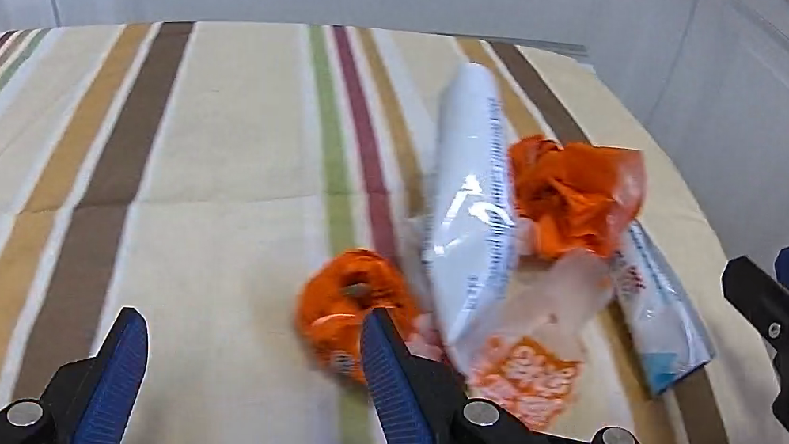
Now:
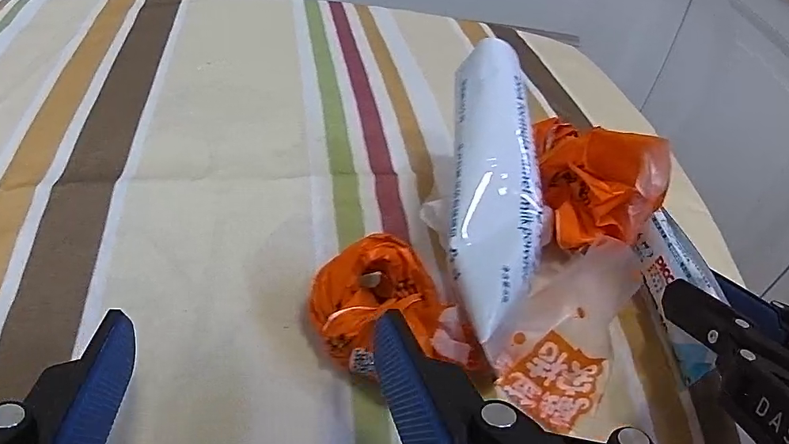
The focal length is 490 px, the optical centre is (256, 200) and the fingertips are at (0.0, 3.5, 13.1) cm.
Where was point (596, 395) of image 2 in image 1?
[571, 396]
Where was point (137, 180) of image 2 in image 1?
[148, 202]
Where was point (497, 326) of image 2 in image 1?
[463, 332]
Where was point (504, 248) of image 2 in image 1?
[473, 260]
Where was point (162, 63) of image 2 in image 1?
[173, 91]
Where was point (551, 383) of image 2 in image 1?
[527, 384]
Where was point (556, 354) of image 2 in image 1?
[531, 357]
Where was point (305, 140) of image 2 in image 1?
[303, 162]
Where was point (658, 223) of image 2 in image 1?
[633, 233]
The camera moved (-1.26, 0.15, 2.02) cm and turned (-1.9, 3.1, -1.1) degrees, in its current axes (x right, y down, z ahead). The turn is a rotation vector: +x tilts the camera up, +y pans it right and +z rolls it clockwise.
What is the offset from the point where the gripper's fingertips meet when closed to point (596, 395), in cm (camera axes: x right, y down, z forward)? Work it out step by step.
Same point in image 1: (571, 396)
Lens distortion: too large to triangulate
Depth by eye ~ 13.5 cm
Right of the camera ~ 12.3 cm
Down from the camera ~ 7.0 cm
Offset = (right, down, depth) - fingertips = (12.3, 7.0, 13.5) - (0.0, 3.5, 13.1) = (12.3, 3.5, 0.4) cm
Between the fingers? no
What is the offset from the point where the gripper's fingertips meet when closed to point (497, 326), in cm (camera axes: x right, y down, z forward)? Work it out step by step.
Same point in image 1: (463, 332)
Lens distortion: too large to triangulate
Depth by eye ~ 12.5 cm
Right of the camera ~ 6.9 cm
Down from the camera ~ 3.6 cm
Offset = (right, down, depth) - fingertips = (6.9, 3.6, 12.5) - (0.0, 3.5, 13.1) = (6.9, 0.1, -0.6) cm
Between the fingers? no
